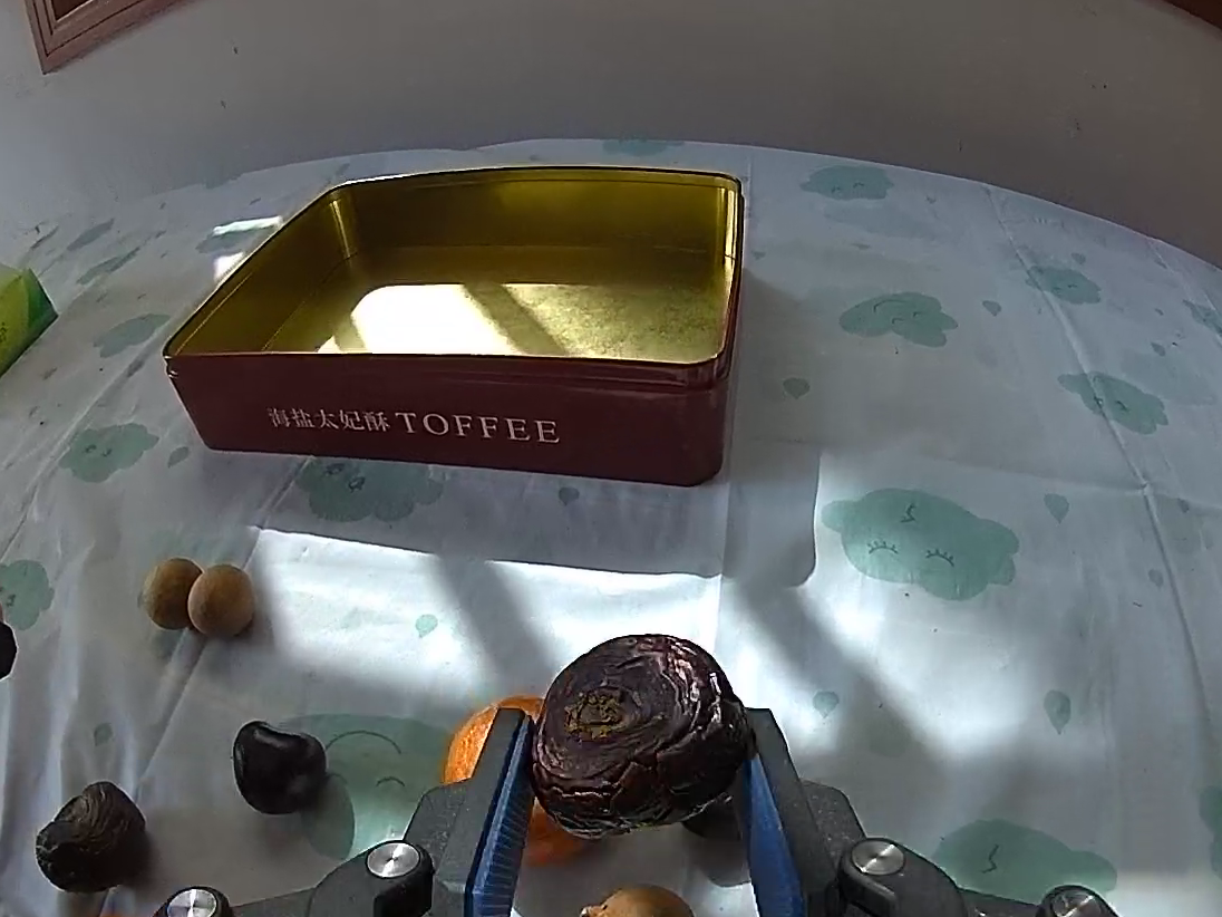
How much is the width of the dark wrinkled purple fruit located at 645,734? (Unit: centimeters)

3.4 cm

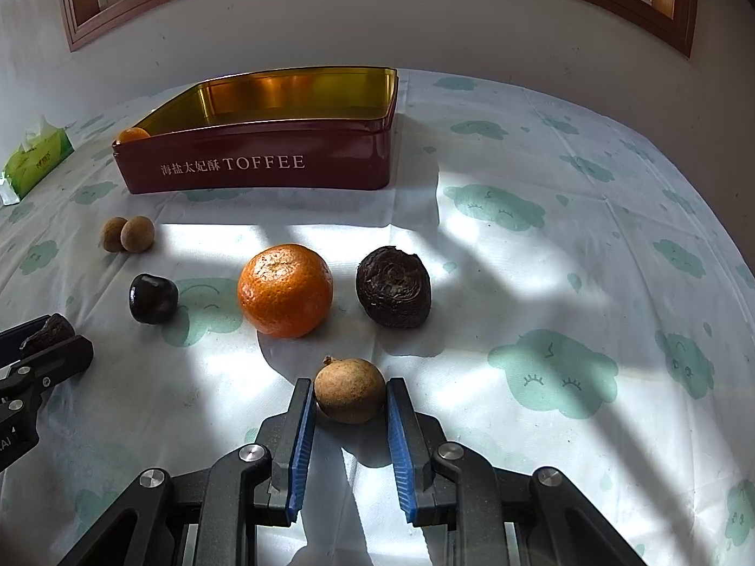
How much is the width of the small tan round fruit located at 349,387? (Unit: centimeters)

2.5 cm

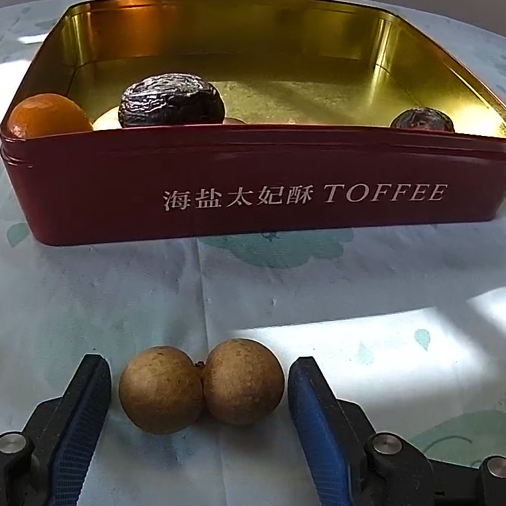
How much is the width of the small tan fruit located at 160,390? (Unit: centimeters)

2.3 cm

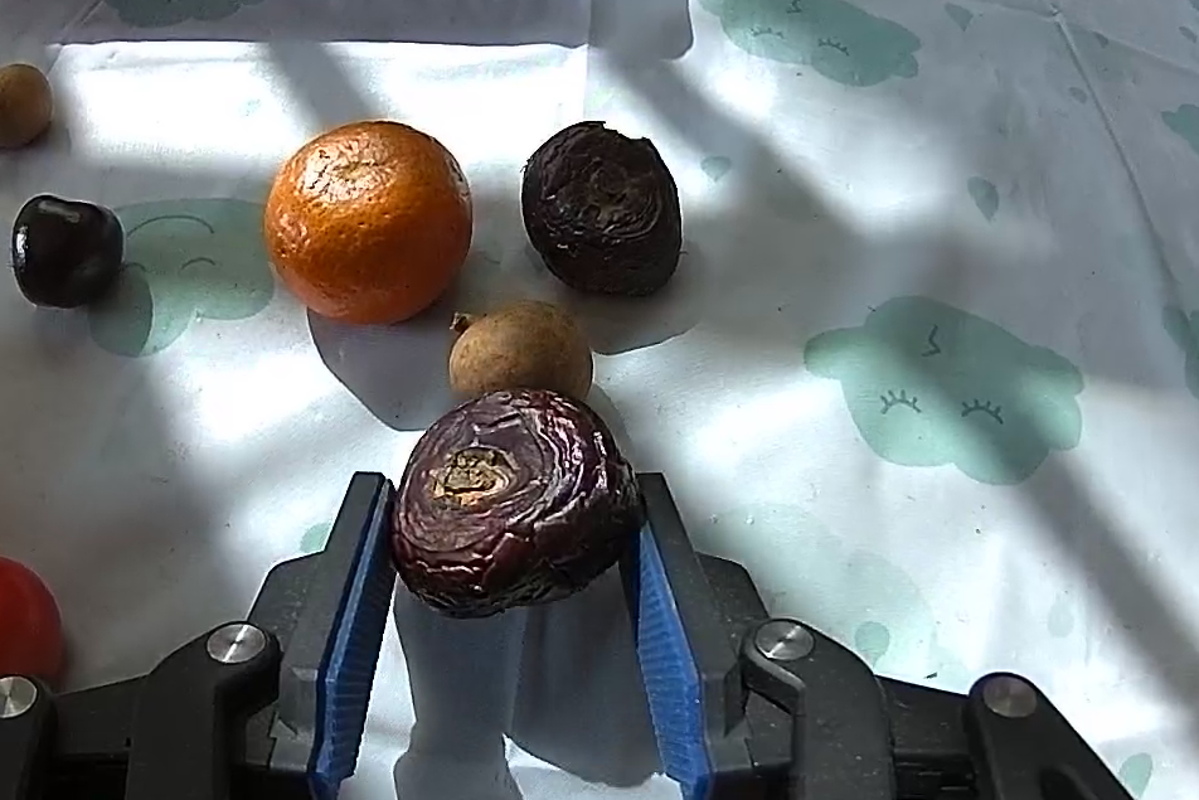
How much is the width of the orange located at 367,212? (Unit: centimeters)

4.0 cm

